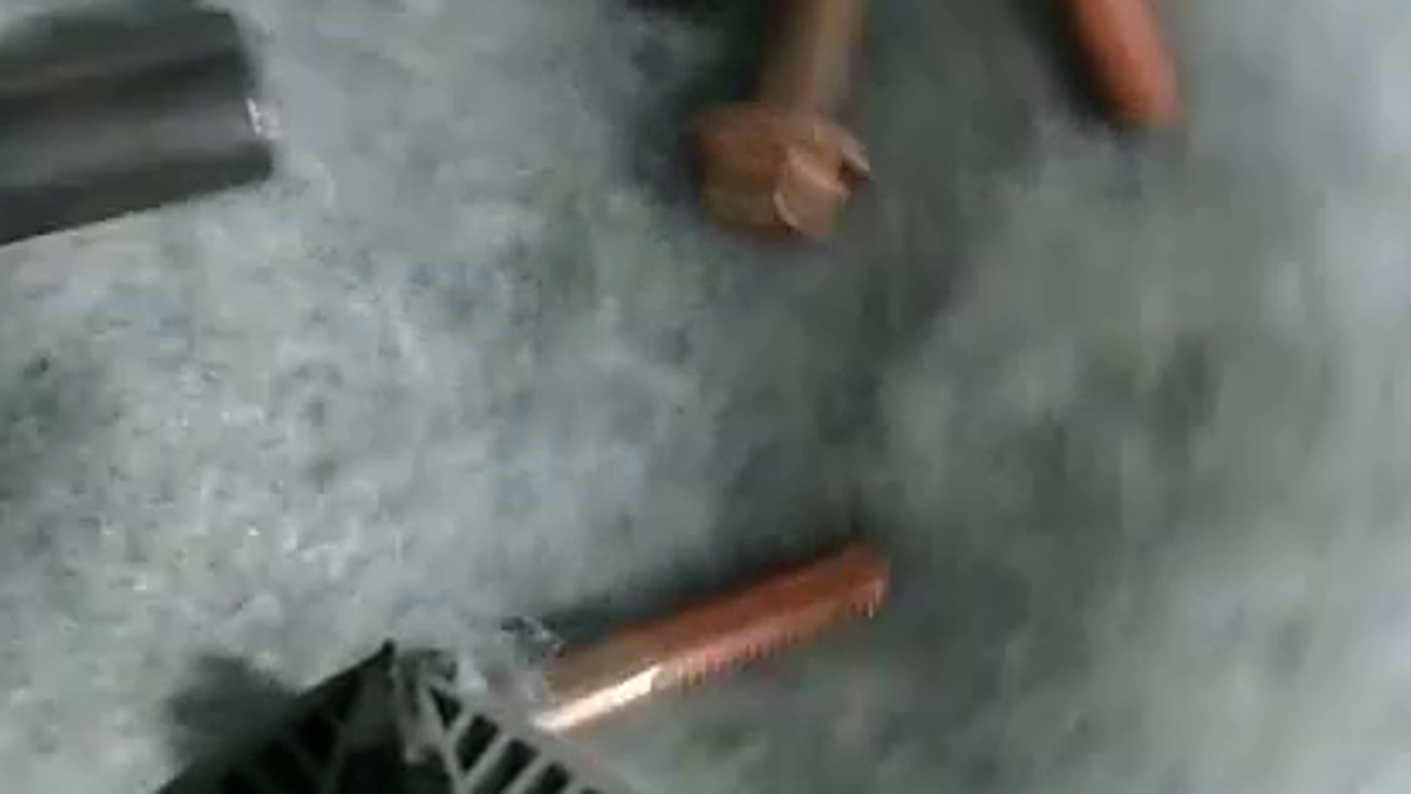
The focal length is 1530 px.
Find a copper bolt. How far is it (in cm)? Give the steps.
Location: (765, 618)
Endpoints: (547, 701), (887, 570)
Size in pixels = √((887 − 547)² + (701 − 570)²) = 364 px
Real size ≈ 4.2 cm
Distance = focal length × real size ÷ size in pixels = 1530 × 4.2 ÷ 364 = 17.7 cm
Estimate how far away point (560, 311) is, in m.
0.17
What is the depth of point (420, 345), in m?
0.17
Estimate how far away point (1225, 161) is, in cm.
17.9
